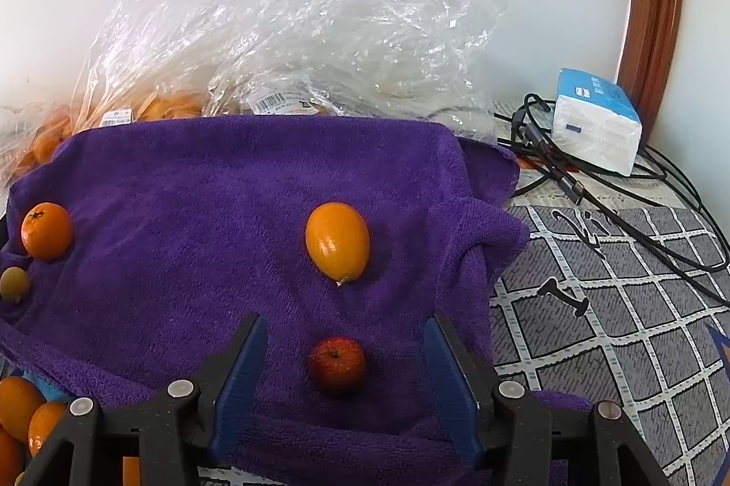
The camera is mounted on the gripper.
Suppose someone insists the small red fruit at pixel [337, 366] is not farther from the camera than the blue-white tissue pack. Are they right or wrong? right
If the photo were read like a map with north at the top, which of the small red fruit at pixel [337, 366] or the blue-white tissue pack would be further north? the blue-white tissue pack
In which direction, rightward or leftward from the camera, would a sideways sweep of the blue-white tissue pack bring it into contact with the small red fruit at pixel [337, 366]? leftward
Consider two statements: the blue-white tissue pack is to the right of the small red fruit at pixel [337, 366], and the blue-white tissue pack is to the left of the small red fruit at pixel [337, 366]. Which statement holds, the first claim or the second claim? the first claim
If the purple towel at pixel [188, 215] must end up exactly halfway across the photo, which way does it travel, right or left? right
Of the statements the blue-white tissue pack is nearer or the small red fruit at pixel [337, 366] is nearer, regarding closeness to the lens, which one is an error? the blue-white tissue pack is nearer
